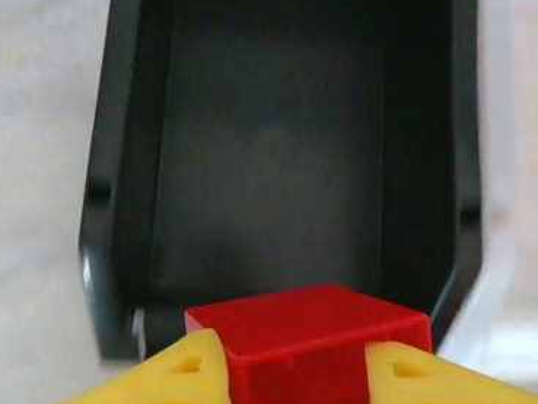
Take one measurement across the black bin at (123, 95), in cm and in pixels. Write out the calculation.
Actual span ≈ 12.0 cm
Opposite edges: (97, 91), (479, 129)
Span in the image = √((479 − 97)² + (129 − 91)²) = 384 px
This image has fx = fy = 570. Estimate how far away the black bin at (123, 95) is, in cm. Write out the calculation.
Distance = focal length × actual span / span in the image = 570 × 12.0 / 384 = 17.8 cm
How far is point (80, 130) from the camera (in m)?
0.24
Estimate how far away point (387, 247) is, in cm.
24.4
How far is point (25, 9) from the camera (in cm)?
25.2
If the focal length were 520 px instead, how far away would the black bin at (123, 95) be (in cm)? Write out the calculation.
Distance = focal length × actual span / span in the image = 520 × 12.0 / 384 = 16.2 cm
